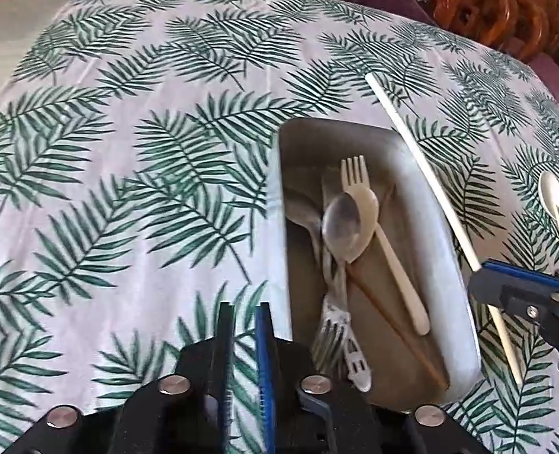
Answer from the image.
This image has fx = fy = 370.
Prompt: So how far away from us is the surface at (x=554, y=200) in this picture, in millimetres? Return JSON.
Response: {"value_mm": 363}

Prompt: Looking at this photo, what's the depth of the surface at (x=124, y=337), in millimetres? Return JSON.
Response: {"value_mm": 207}

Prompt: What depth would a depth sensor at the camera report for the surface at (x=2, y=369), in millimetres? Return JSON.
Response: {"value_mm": 172}

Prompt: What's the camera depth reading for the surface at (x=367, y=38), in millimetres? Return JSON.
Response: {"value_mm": 486}

